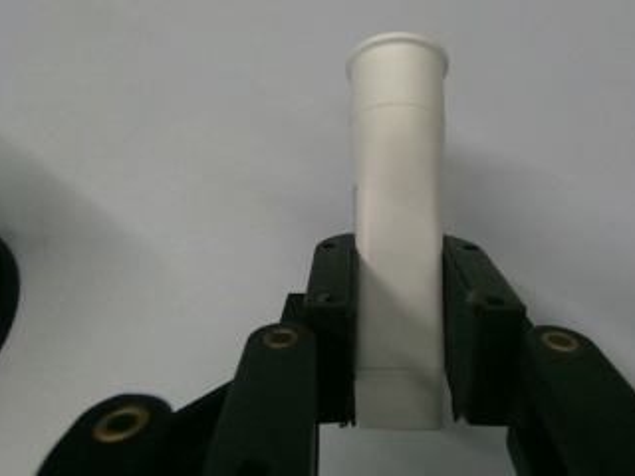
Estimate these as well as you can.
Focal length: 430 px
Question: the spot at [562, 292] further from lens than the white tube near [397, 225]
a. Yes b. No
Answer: a

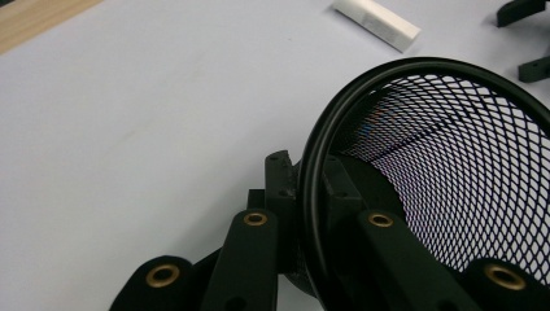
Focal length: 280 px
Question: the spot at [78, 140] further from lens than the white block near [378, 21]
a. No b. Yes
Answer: a

